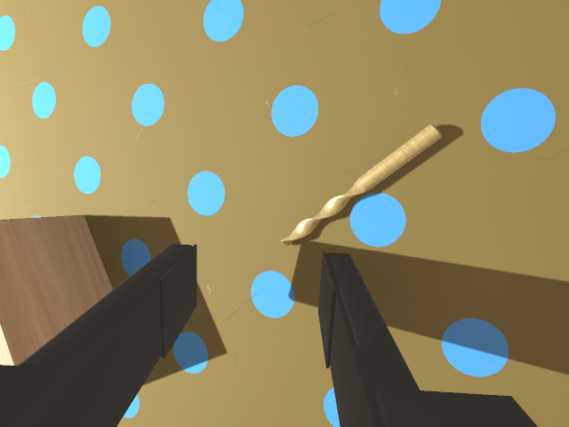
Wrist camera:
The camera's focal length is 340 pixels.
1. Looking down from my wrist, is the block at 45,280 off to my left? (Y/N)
Y
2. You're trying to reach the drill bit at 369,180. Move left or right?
right
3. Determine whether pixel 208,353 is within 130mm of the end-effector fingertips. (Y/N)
Y
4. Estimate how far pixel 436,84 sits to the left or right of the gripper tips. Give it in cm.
right: 5.9cm
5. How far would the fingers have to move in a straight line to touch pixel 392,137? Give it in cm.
6.8cm
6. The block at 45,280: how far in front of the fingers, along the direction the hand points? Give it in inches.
0.8in
